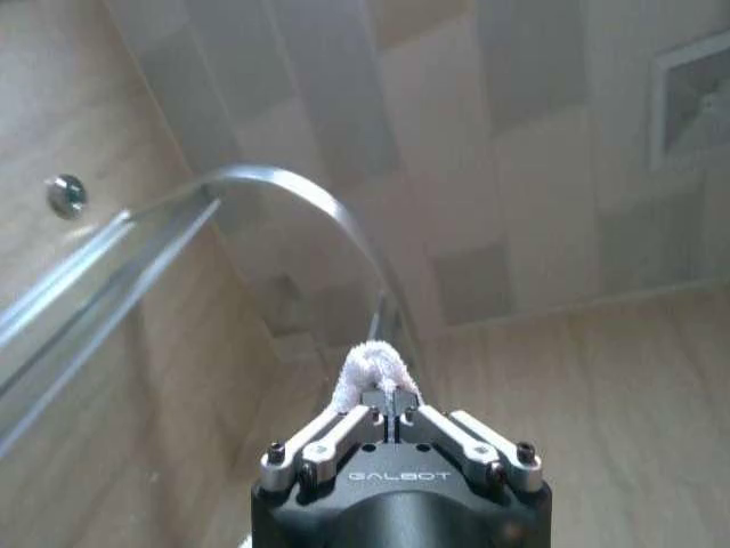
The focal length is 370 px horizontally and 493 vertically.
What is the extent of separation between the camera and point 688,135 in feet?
3.286

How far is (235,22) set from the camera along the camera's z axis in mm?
1109

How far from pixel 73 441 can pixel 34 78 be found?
73.8 centimetres

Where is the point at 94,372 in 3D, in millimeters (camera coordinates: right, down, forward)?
(-756, 190, 1011)

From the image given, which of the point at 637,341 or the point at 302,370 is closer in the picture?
the point at 637,341

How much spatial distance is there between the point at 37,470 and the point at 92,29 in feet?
3.213

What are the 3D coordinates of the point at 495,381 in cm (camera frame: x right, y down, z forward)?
(43.9, 26.1, 127.3)

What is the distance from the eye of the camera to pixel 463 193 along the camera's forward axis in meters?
1.207

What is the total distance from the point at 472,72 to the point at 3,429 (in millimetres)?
1152

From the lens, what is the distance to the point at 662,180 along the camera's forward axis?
106.7 cm

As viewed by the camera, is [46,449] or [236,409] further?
[236,409]

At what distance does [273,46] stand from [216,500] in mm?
1177

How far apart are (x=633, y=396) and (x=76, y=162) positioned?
167.8 cm

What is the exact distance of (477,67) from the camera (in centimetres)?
102.8

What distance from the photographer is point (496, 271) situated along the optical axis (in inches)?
51.79

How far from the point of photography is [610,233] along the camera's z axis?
3.833ft

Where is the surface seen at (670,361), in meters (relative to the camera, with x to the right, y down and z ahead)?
(0.886, 0.177, 1.076)

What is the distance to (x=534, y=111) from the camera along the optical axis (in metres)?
1.051

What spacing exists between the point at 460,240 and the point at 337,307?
535 mm

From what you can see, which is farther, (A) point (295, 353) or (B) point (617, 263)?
(A) point (295, 353)

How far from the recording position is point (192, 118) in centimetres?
128.4
